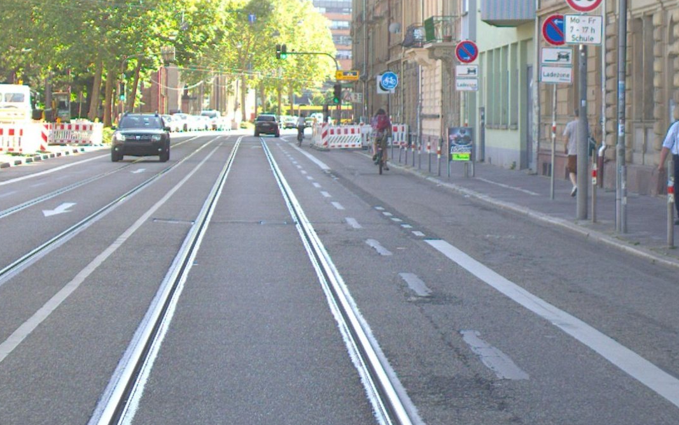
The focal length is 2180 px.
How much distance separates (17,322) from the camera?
15.7 metres

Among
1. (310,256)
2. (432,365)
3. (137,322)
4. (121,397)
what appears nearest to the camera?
(121,397)

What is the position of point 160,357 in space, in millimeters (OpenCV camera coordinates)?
(-1144, 913, 13893)

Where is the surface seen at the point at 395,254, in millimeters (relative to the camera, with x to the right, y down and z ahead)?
(625, 468, 24480)

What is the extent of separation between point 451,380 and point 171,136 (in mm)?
58930

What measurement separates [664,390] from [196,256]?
11.4 m

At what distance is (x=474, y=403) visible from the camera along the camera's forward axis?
38.6 feet

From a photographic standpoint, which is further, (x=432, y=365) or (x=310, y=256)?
(x=310, y=256)

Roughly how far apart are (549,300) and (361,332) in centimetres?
340

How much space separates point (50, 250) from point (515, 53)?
4381 centimetres

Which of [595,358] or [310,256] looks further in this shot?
[310,256]

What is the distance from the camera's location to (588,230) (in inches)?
1207

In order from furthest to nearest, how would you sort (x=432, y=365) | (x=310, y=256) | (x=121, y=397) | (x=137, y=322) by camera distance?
1. (x=310, y=256)
2. (x=137, y=322)
3. (x=432, y=365)
4. (x=121, y=397)

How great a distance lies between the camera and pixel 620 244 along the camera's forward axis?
1090 inches

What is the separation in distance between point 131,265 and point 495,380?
31.0 feet

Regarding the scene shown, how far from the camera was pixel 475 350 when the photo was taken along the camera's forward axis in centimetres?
1433

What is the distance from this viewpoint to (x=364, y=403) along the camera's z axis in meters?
11.7

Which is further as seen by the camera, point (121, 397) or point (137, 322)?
point (137, 322)

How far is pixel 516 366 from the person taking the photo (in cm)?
1348

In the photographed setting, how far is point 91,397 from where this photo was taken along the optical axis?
11867 mm

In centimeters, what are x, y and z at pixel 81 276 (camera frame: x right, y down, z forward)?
(-236, 58, 1989)

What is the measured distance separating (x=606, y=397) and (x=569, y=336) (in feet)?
11.1

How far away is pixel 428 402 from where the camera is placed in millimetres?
11842
